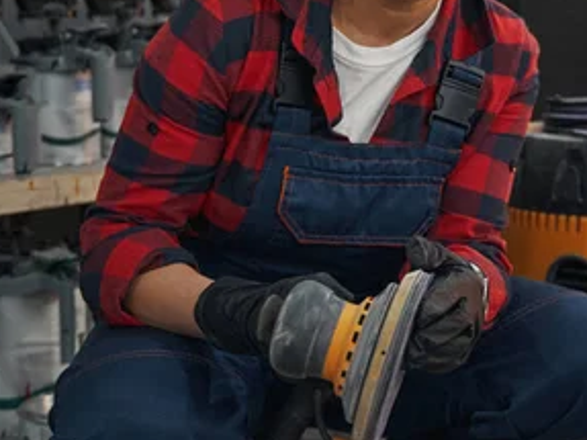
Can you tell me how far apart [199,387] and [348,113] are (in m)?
0.38

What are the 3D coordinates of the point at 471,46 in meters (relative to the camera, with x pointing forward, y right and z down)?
(1.81, 0.22, -0.22)

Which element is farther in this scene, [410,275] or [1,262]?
[1,262]

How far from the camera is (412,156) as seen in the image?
1756 millimetres

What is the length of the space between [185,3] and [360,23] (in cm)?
22

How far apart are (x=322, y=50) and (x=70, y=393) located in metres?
0.49

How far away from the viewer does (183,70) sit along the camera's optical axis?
167cm

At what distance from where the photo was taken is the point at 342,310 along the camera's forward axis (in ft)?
4.84

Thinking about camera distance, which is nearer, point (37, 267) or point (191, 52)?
point (191, 52)

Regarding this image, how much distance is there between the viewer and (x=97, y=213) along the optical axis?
173 centimetres

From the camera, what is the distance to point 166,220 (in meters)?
1.72

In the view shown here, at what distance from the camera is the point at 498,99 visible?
5.92ft

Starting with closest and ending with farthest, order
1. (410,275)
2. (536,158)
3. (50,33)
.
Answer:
(410,275)
(536,158)
(50,33)

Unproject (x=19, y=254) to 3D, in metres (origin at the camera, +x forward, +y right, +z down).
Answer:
(2.50, -0.47, 0.06)

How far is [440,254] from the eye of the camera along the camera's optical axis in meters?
1.55

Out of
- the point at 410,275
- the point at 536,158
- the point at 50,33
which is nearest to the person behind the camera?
the point at 410,275

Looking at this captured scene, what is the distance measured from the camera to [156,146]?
1.69 metres

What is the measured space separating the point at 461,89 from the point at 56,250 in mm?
981

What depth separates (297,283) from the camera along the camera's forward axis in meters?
1.50

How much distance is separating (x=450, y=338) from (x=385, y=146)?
32 centimetres

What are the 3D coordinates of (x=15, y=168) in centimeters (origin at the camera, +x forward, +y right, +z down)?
(239, -45, -8)

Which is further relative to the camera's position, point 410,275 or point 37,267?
point 37,267

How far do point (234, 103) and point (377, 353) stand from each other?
1.35 feet
